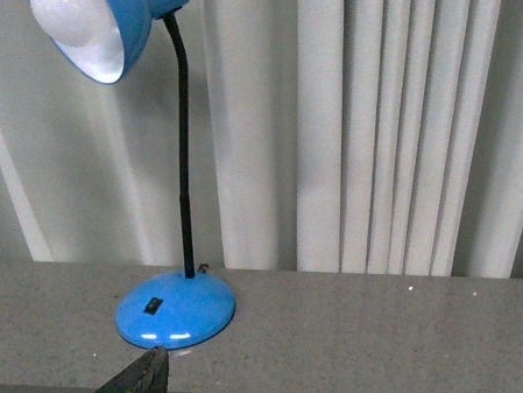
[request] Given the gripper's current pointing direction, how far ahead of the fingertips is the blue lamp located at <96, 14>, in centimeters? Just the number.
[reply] 32.0
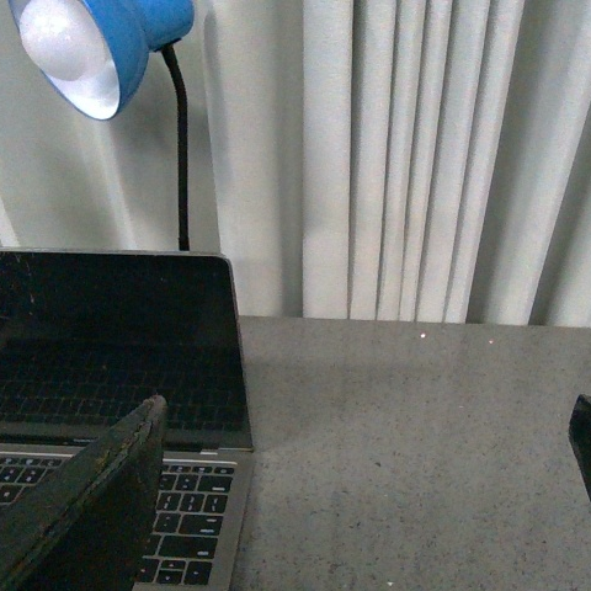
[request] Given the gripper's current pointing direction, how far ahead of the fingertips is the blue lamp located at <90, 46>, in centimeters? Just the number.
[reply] 31.9
